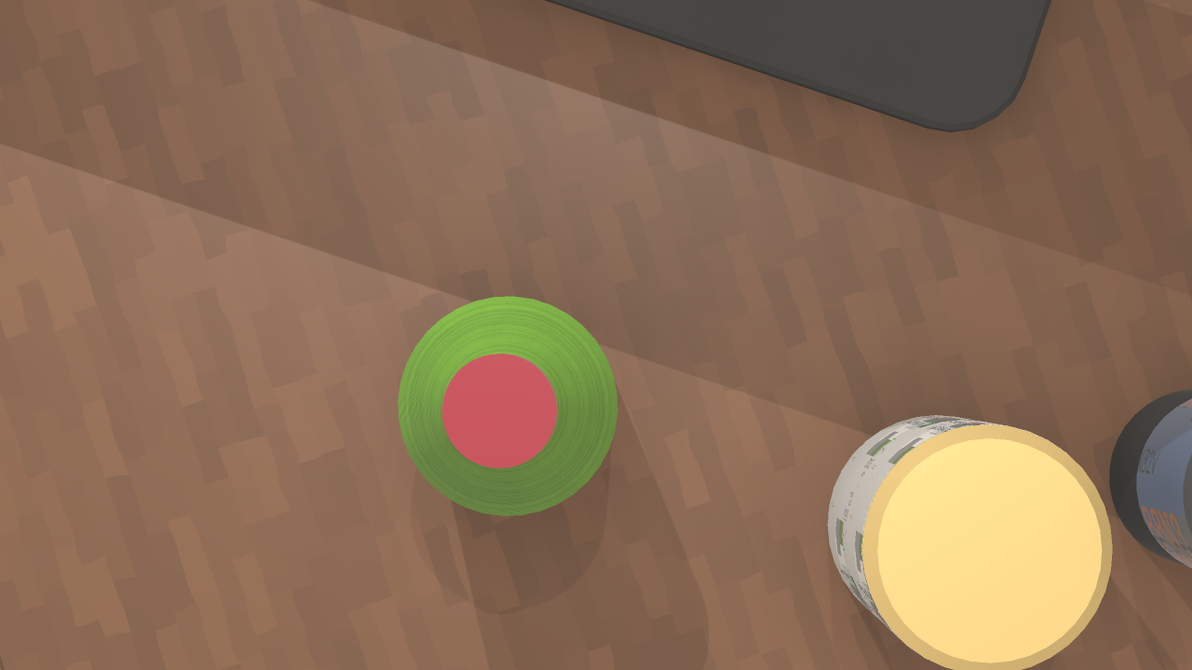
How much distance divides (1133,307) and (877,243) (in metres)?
0.090

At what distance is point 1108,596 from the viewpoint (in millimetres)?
782

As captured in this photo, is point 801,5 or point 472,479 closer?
point 472,479

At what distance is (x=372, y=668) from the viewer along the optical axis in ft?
2.566

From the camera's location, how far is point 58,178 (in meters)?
0.784

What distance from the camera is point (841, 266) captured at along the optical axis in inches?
30.84

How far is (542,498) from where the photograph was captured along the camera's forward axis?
25.44 inches

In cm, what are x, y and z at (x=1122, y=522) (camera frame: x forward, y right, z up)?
(78.2, 18.0, -6.4)

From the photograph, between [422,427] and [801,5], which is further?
[801,5]

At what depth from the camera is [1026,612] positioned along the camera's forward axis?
26.47 inches

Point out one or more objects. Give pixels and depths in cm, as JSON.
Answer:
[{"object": "bottle", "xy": [507, 406], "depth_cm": 59.7}]

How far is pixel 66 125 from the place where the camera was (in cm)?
78.4

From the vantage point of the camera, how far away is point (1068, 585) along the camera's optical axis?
67.2 cm

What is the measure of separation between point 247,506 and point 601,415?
7.37 inches

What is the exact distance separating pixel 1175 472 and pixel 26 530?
1.253 ft

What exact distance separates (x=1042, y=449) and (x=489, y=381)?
17.8 centimetres

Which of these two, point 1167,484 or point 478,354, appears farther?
point 1167,484

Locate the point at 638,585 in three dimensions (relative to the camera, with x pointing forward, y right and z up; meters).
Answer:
(0.782, 0.014, -0.086)
